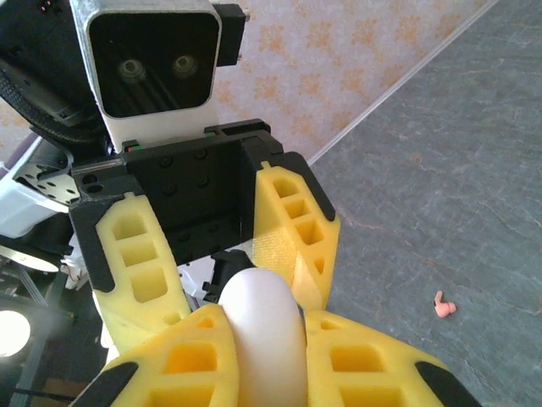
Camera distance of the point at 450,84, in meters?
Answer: 0.560 metres
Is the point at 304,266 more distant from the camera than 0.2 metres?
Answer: Nope
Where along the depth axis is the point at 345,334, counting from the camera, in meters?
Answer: 0.074 metres
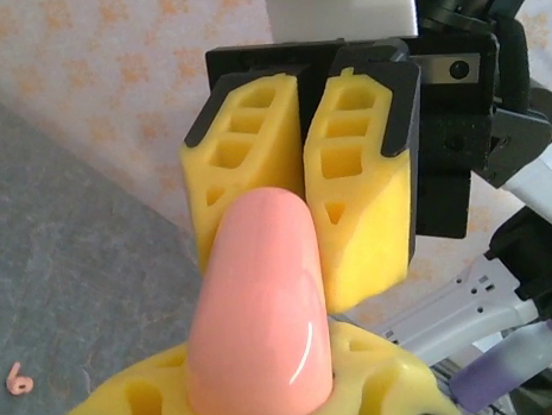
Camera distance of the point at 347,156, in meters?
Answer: 0.114 metres
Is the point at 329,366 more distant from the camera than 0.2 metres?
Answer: Nope
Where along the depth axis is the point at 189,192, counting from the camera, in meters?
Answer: 0.115 metres
